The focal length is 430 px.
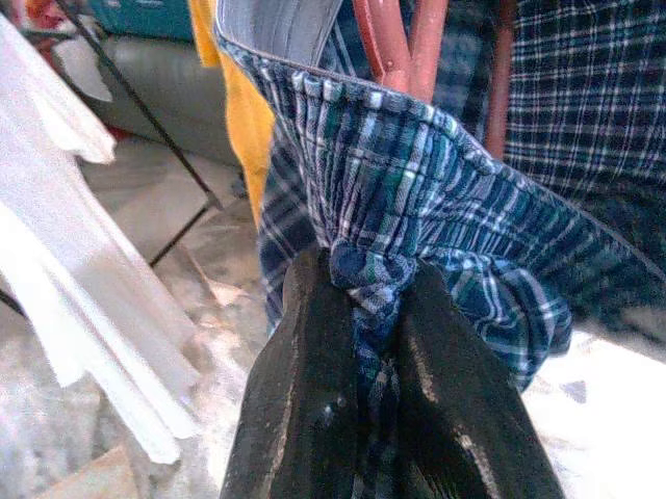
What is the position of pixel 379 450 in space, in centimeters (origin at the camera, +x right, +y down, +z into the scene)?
(0.7, 3.4, 7.1)

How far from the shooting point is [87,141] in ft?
2.177

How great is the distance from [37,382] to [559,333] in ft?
3.856

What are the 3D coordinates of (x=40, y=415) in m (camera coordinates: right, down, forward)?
(-0.643, 0.363, 0.920)

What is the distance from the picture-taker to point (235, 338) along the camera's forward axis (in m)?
0.984

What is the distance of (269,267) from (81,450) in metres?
0.959

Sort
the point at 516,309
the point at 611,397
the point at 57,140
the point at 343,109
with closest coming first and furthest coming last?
the point at 343,109, the point at 516,309, the point at 57,140, the point at 611,397

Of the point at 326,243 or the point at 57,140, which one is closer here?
the point at 326,243

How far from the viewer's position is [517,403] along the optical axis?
6.0 cm

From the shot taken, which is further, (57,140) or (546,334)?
(57,140)

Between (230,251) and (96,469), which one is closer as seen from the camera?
(96,469)

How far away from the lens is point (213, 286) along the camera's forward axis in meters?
1.098

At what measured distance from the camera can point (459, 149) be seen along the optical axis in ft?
0.221

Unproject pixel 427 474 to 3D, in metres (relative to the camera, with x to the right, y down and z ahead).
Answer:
(0.013, 0.033, 0.061)

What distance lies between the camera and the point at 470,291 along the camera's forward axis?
0.341 feet

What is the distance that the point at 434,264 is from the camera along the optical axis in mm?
96

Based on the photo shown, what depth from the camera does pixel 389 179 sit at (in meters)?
0.066

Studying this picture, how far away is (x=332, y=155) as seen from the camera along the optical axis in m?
0.067

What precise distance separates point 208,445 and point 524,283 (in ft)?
2.855

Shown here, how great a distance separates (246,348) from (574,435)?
681mm

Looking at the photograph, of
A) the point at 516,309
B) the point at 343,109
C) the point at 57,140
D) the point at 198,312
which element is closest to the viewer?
the point at 343,109

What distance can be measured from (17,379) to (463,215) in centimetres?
122.4
